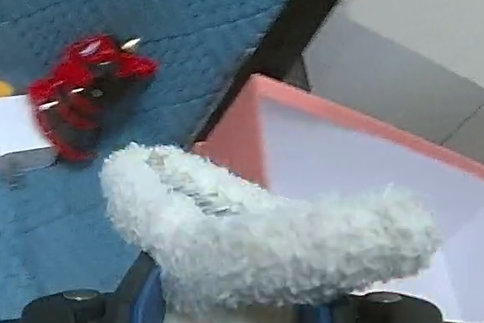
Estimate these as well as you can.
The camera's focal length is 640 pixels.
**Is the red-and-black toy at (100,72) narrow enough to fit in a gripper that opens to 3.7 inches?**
yep

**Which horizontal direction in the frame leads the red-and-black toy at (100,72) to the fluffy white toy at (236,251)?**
right

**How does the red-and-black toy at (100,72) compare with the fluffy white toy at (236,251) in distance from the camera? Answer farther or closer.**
farther

